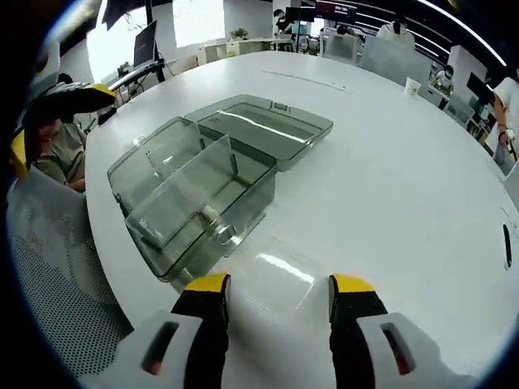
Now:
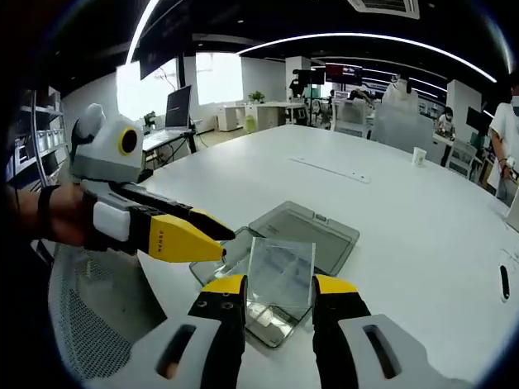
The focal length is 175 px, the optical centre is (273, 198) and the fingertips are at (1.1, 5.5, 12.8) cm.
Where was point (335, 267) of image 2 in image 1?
[296, 156]
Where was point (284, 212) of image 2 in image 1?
[239, 107]
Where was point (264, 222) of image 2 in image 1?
[208, 114]
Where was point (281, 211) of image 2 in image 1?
[234, 105]
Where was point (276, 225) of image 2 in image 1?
[223, 116]
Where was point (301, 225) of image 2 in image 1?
[255, 116]
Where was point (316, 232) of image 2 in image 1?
[275, 125]
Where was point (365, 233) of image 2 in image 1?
[343, 132]
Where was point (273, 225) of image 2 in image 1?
[220, 117]
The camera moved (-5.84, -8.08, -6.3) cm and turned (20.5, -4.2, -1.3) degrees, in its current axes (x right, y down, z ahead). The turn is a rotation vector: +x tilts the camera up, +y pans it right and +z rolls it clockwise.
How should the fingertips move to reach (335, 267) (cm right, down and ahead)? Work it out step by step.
Match in image 1: (296, 156)
Lens distortion: too large to triangulate
Depth by eye ≈ 23.1 cm
Right of the camera ≈ 9.1 cm
Down from the camera ≈ 10.0 cm
From the fingertips = (right, down, depth) − fingertips = (9.1, 10.0, 23.1) − (1.1, 5.5, 12.8) = (8.0, 4.5, 10.3) cm
If I closed now, would that point be between the fingertips? no
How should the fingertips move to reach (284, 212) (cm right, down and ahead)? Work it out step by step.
Match in image 1: (239, 107)
Lens distortion: too large to triangulate
Depth by eye ≈ 35.4 cm
Right of the camera = (x − centre x) × depth ÷ focal length = (284 − 273) × 35.4 ÷ 175 = 2.2 cm
Down from the camera = (y − centre y) × depth ÷ focal length = (212 − 198) × 35.4 ÷ 175 = 2.8 cm
From the fingertips = (right, down, depth) − fingertips = (2.2, 2.8, 35.4) − (1.1, 5.5, 12.8) = (1.1, -2.7, 22.6) cm
If I closed now, would that point be between the fingertips? no
